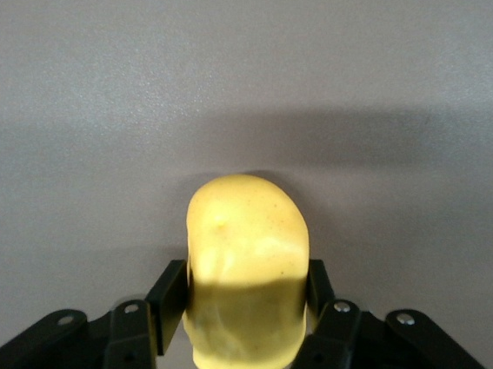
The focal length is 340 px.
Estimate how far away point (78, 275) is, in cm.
17.3
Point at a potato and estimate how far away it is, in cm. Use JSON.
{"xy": [249, 243], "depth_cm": 13.4}
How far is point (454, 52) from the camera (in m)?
0.160
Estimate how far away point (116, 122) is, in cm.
16.4
